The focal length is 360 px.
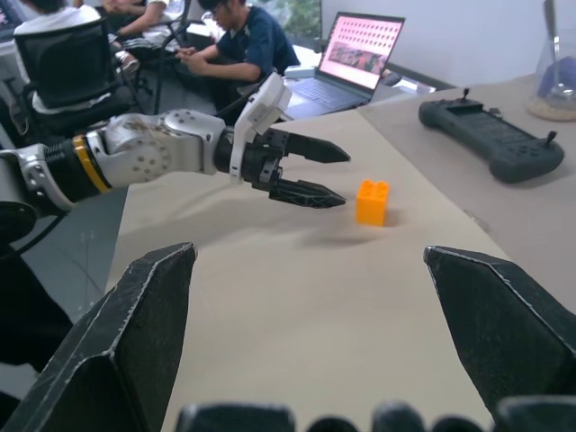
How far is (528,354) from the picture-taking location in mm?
65

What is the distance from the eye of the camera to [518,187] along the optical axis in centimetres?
41.6

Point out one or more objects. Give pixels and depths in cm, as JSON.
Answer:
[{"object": "laptop", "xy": [359, 53], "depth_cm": 104.6}]

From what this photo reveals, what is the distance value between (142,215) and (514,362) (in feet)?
1.407

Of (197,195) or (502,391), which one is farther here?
(197,195)

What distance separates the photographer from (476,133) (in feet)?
1.539

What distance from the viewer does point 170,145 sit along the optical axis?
354 mm

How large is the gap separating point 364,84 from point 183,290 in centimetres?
106.7

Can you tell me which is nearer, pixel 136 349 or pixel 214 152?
pixel 136 349

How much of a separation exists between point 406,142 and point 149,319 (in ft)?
1.704

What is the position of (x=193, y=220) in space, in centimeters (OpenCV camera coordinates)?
(-10.7, 0.5, 42.0)

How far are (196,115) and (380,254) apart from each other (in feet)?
0.771

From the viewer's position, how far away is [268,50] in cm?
153.3

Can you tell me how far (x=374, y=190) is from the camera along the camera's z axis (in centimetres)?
37.7

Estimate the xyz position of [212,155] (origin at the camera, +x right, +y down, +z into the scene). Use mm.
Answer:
(-74, -63, 367)

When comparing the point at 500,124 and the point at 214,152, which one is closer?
the point at 214,152

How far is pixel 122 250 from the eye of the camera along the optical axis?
1.275 ft

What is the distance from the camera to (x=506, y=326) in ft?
0.231
